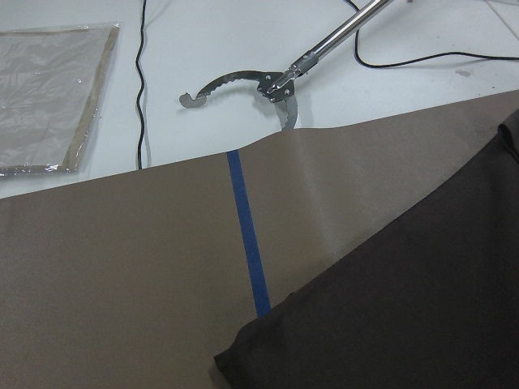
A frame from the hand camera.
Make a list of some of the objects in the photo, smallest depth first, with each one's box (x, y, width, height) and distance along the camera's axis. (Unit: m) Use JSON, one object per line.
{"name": "black cloth", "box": [215, 111, 304, 278], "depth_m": 0.243}
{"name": "brown fabric sheet", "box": [0, 92, 519, 297], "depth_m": 0.277}
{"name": "clear plastic bag", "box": [0, 24, 119, 151], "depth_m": 0.537}

